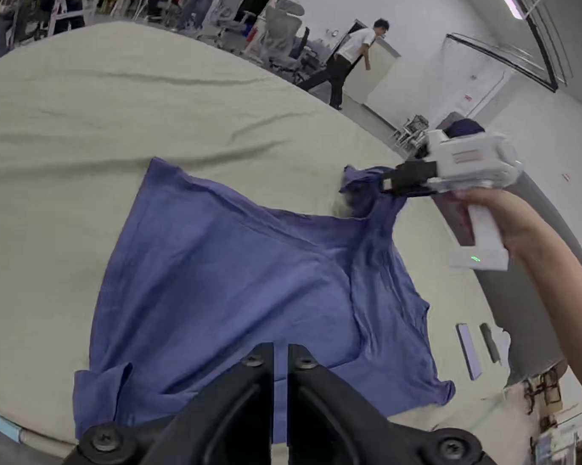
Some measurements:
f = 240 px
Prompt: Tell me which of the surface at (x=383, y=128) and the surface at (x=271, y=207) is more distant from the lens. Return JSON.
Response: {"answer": "surface at (x=383, y=128)"}

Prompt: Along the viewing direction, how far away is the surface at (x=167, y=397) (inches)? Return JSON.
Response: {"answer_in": 6.3}

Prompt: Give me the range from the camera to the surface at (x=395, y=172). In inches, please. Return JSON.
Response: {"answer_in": 14.8}

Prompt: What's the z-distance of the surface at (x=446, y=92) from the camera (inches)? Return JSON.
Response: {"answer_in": 238.9}

